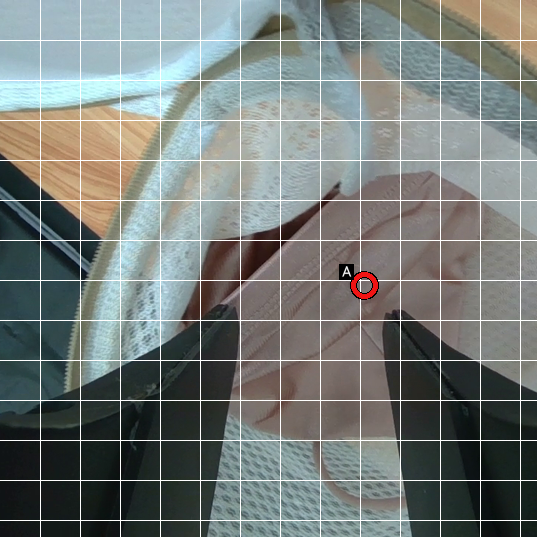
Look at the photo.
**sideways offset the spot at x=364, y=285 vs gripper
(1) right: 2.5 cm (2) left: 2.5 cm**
1

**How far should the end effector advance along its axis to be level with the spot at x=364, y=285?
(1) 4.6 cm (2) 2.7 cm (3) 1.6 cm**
1

